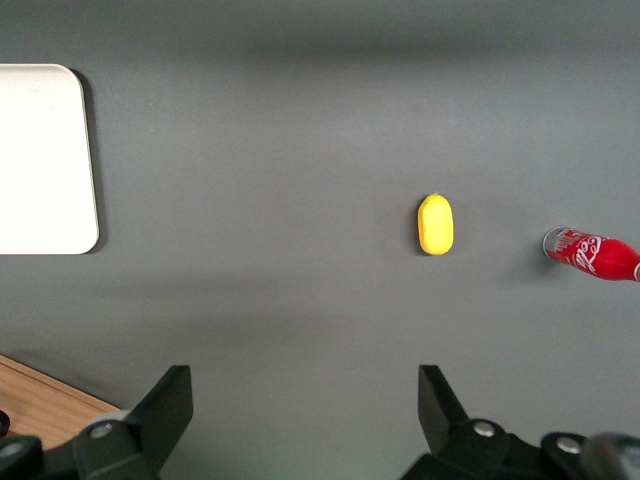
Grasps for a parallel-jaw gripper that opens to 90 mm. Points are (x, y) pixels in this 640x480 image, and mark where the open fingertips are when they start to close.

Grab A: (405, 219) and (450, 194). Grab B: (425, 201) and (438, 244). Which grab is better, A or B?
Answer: A

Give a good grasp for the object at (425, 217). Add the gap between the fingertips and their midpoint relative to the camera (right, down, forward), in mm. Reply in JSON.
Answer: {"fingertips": [[409, 224], [455, 221]], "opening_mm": 66, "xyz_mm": [153, -25, 549]}

